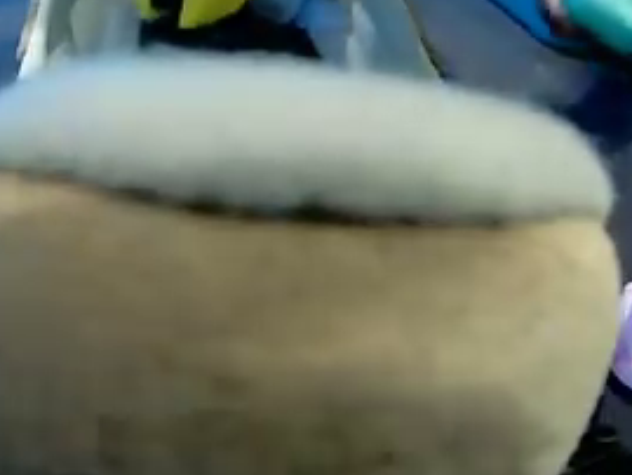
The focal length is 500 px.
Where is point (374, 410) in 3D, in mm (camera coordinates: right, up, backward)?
(5, -14, -40)

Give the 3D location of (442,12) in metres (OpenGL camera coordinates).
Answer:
(0.113, 0.185, -0.380)

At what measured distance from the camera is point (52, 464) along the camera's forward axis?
0.125 feet

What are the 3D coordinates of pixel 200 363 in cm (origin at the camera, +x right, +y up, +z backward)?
(-0.9, -1.0, -3.7)

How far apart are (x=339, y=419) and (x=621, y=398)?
15.3 cm

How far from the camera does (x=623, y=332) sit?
0.144 m

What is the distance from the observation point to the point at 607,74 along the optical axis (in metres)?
0.339

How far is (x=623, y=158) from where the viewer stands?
248mm

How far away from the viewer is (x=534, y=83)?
30.2 cm

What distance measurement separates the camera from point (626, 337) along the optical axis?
141 millimetres

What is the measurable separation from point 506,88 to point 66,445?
31.1cm

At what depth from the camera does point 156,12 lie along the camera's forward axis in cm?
7.1

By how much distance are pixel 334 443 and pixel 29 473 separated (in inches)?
1.15

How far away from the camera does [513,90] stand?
28.9 cm

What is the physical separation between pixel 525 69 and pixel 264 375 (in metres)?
0.342

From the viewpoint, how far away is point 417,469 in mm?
42
